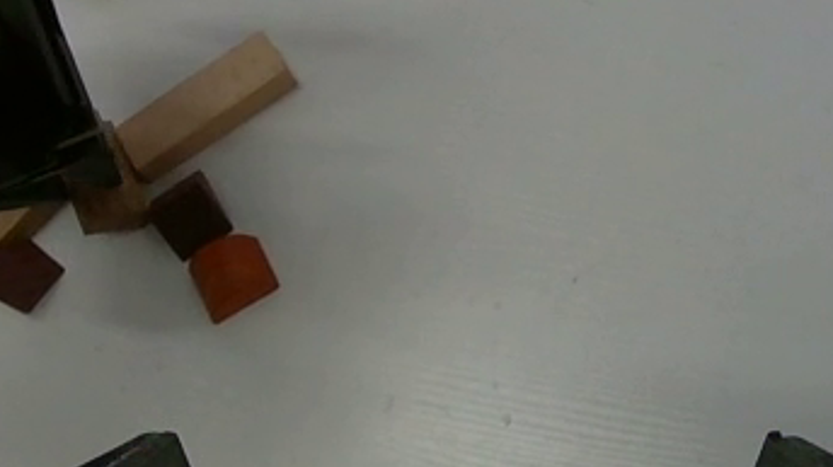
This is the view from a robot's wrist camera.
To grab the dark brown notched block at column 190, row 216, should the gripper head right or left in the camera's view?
left

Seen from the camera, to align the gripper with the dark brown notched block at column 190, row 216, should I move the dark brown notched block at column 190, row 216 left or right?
right

